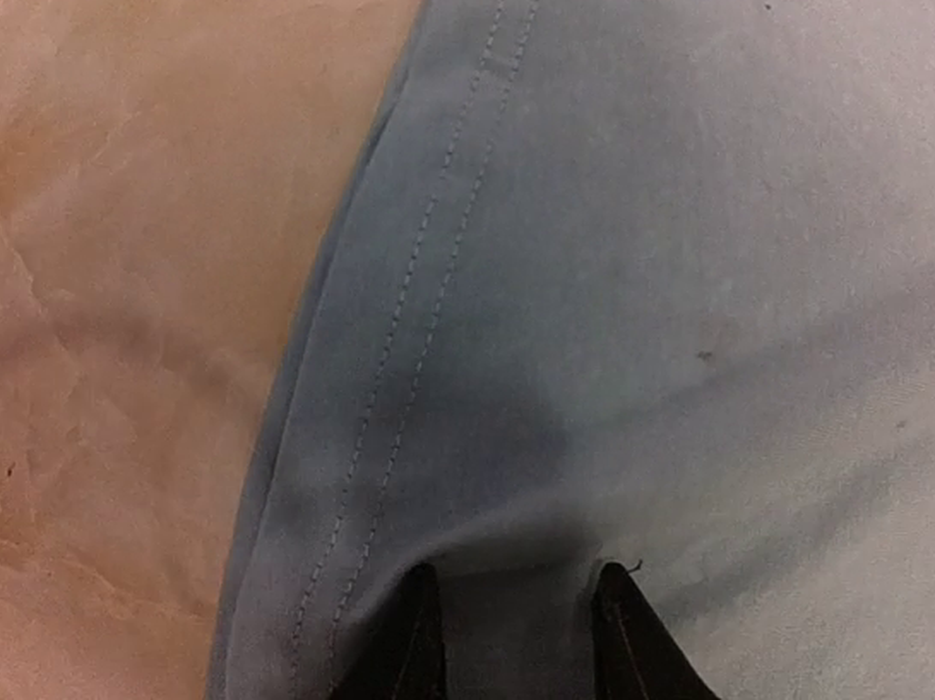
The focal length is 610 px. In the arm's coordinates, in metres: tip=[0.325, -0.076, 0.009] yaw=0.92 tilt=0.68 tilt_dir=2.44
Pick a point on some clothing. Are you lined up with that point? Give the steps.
Clothing: pixel (680, 290)
Spot straight below the gripper: (515, 585)
Offset right in the picture ≈ 0.031 m
Offset up in the picture ≈ 0.051 m
Picture right, in the arm's axes = (cos(yaw), sin(yaw)) = (cos(0.92), sin(0.92)) = (0.606, 0.796)
Picture up, in the arm's axes = (-sin(yaw), cos(yaw)) = (-0.796, 0.606)
Move = offset right × picture right + offset up × picture up = 0.031 × (0.606, 0.796) + 0.051 × (-0.796, 0.606) = (-0.022, 0.056) m
New position = tip + move = (0.325, -0.076) + (-0.022, 0.056) = (0.303, -0.020) m
Length of the move = √((-0.022)² + 0.056²) = 0.060 m
Lined up (within 0.02 m)? 0.060 ≥ 0.02, so no
